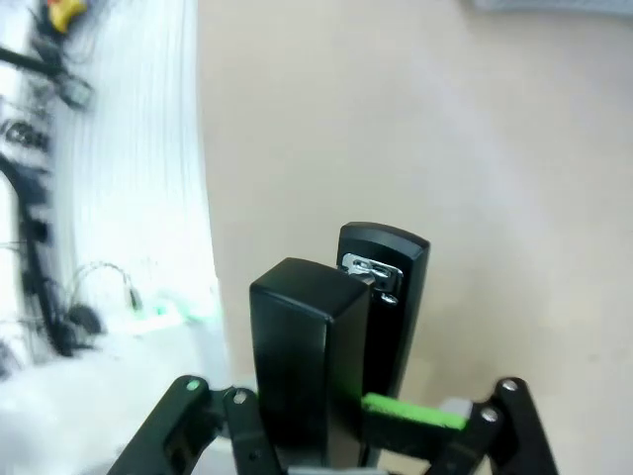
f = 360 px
* **the point at 339,285/the black stapler at 385,287 farther from lens:** The black stapler at 385,287.
* **the point at 555,102/the point at 320,54 farther from lens:** The point at 320,54.
* **the point at 303,146/the point at 115,243 farther from lens:** The point at 115,243.
* **the point at 354,271/the point at 230,84 farther from lens:** The point at 230,84.
* **Euclidean distance the point at 339,285 to the black stapler at 385,287:** 2.6 centimetres.
* **direct distance the point at 230,84–the point at 354,271:** 21.8 centimetres.
* **point-to-point distance the point at 303,146–the point at 320,54:** 6.8 centimetres.
* **line length the point at 555,102 to the point at 115,243:** 139.4 centimetres.
